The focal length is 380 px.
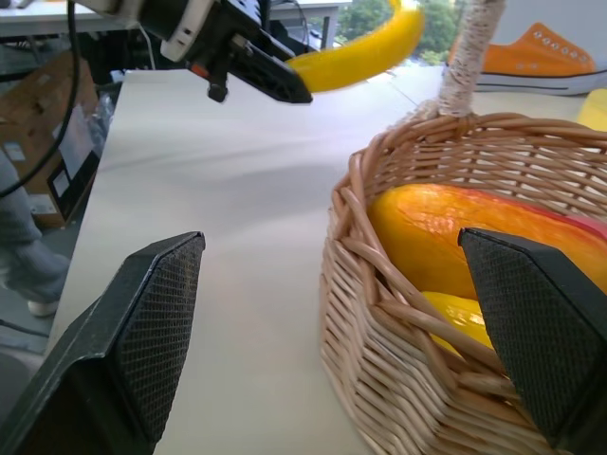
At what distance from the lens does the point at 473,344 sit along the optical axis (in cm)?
10.1

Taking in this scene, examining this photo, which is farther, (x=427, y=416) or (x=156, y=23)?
(x=156, y=23)

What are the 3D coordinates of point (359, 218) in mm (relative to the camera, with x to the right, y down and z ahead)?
(24, -3, 148)

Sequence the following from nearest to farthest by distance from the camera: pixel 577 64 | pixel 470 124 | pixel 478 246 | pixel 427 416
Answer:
1. pixel 478 246
2. pixel 427 416
3. pixel 470 124
4. pixel 577 64

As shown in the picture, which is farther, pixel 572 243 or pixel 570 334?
pixel 572 243

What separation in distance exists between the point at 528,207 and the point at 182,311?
0.15m

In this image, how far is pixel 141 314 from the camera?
0.06 metres

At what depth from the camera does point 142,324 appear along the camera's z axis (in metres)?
0.06

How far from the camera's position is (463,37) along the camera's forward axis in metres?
0.19

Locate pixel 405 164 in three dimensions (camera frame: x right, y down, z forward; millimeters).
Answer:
(66, -38, 230)

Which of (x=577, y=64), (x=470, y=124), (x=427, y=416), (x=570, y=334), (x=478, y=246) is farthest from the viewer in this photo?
(x=577, y=64)

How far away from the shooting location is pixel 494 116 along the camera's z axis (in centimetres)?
22.3

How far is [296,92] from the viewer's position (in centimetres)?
26.9

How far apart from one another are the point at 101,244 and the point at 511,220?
0.26 metres

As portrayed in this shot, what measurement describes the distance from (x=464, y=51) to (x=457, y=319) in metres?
0.14

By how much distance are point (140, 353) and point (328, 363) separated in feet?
0.49

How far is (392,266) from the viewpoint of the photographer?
0.400 ft

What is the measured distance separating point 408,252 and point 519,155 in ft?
0.40

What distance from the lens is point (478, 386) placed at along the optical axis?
0.331ft

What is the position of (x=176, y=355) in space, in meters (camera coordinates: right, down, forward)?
(-0.026, 0.027, 0.078)

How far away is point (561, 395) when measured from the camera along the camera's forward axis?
0.06 meters

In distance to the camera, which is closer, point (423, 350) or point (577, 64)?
point (423, 350)
